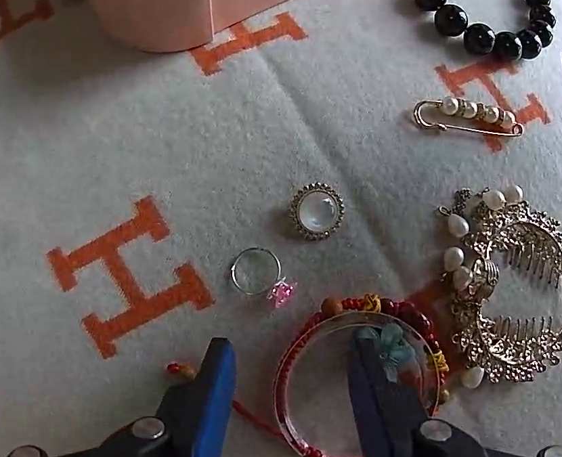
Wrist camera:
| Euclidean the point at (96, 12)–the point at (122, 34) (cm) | 1.8 |
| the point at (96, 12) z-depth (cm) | 14.2 |
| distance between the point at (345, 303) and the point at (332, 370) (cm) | 2.5 |
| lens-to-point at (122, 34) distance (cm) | 14.3 |
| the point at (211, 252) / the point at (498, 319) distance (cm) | 11.4 |
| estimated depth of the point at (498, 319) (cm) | 14.7 |
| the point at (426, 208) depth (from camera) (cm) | 15.1 |
